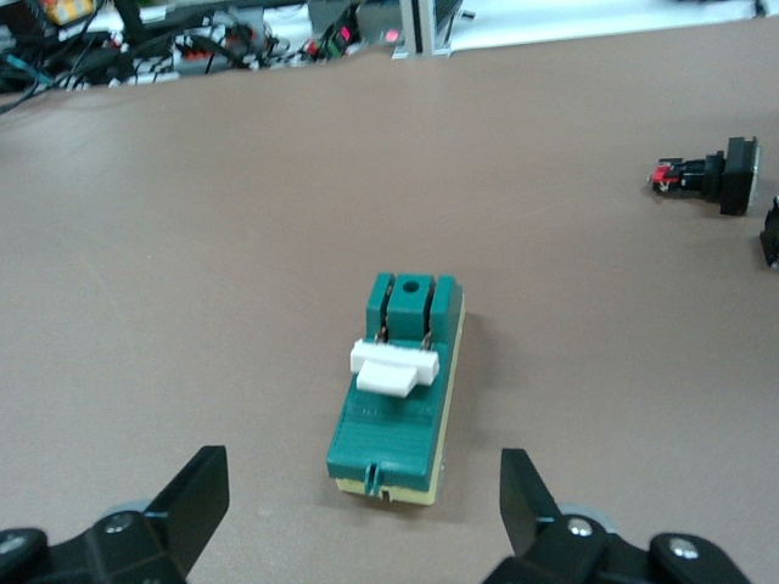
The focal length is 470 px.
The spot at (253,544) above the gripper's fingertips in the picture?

No.

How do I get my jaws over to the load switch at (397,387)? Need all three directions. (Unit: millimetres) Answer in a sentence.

For the jaws to reach the load switch at (397,387), they need to travel 12 millimeters right, 23 millimeters up and 31 millimeters forward.

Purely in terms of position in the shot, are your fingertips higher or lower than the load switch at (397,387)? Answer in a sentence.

In the shot, the fingertips appear lower than the load switch at (397,387).

